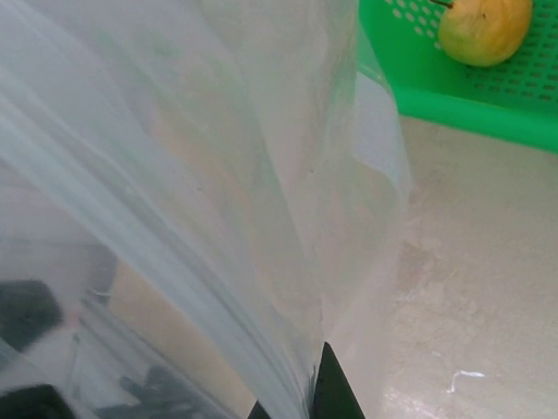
What's the z-distance of the point at 510,209 from the camera?
1) 13.9 centimeters 2) 28.4 centimeters
=> 2
What's the z-distance of the point at 556,33 from the camera?
1) 55.4 centimeters 2) 27.5 centimeters
=> 2
What's the z-distance of the point at 482,386 from the camera?
1) 57.8 centimeters 2) 28.1 centimeters
=> 2
What's the z-distance of the point at 405,241 from the camera?
1) 33.4 centimeters 2) 19.2 centimeters 3) 11.1 centimeters
=> 1
